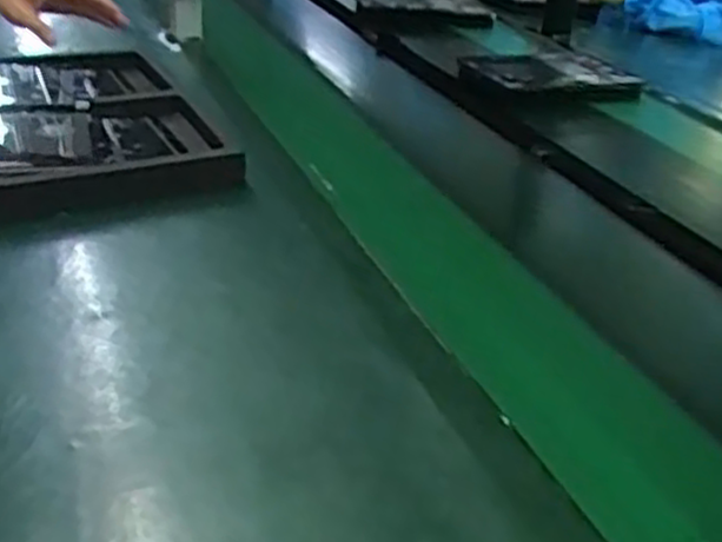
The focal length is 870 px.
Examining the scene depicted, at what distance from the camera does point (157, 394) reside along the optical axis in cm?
60.6

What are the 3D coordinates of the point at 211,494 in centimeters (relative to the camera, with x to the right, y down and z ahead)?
(-8.7, 13.0, 51.6)

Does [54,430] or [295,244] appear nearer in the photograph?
[54,430]

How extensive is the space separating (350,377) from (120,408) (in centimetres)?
15.4

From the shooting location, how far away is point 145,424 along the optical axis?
0.57 m

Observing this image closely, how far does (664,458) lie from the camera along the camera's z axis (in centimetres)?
57.4

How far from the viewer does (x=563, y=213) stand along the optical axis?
1.02 meters

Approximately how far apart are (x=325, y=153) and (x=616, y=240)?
1.322 ft

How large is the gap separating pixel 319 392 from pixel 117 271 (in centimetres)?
25.1

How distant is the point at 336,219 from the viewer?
85.8cm

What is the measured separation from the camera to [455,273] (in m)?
0.88

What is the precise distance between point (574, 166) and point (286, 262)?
0.41 meters

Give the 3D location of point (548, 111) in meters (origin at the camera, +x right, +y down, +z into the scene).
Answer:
(0.265, -0.226, 1.220)

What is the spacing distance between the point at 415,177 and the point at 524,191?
160 mm

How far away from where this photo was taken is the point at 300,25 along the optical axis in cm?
171.3

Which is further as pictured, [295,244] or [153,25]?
[153,25]

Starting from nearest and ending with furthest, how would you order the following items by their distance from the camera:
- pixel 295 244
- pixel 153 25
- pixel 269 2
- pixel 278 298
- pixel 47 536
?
pixel 47 536 < pixel 278 298 < pixel 295 244 < pixel 153 25 < pixel 269 2

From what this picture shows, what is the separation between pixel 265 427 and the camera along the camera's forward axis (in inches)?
22.46

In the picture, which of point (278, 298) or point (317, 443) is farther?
point (278, 298)

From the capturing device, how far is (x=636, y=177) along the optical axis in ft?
3.40

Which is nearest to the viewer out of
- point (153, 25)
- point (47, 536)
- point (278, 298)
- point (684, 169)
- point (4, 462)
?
point (47, 536)

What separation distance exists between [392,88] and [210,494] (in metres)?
1.01

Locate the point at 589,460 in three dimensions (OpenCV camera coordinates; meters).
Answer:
(0.153, 0.127, 0.581)
